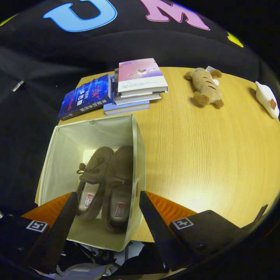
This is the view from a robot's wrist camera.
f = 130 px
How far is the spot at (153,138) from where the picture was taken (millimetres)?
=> Depth: 394 millimetres.
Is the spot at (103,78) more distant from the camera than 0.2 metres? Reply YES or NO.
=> YES
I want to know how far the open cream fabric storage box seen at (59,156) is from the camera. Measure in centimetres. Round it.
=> I'd say 26 centimetres.
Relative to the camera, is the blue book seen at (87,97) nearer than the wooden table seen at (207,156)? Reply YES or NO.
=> NO
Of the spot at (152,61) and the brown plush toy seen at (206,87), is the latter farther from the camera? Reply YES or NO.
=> NO
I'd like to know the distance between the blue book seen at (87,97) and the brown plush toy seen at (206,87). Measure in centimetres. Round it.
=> Roughly 46 centimetres in a straight line.
